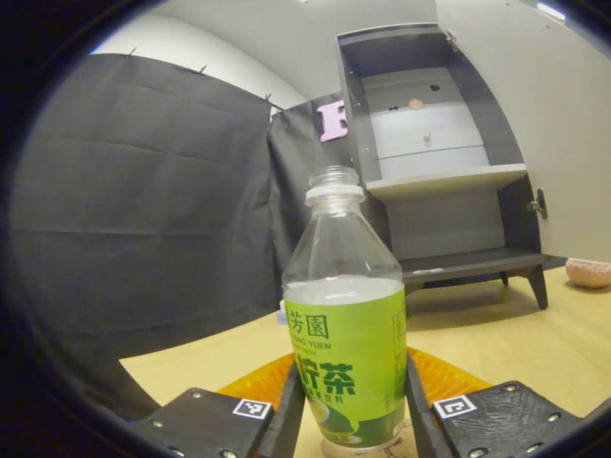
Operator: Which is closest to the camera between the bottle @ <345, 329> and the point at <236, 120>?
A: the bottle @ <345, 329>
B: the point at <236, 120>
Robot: A
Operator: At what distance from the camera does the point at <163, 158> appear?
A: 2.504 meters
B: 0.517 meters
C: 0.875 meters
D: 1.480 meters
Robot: C
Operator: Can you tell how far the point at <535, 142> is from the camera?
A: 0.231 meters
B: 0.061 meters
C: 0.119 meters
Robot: A
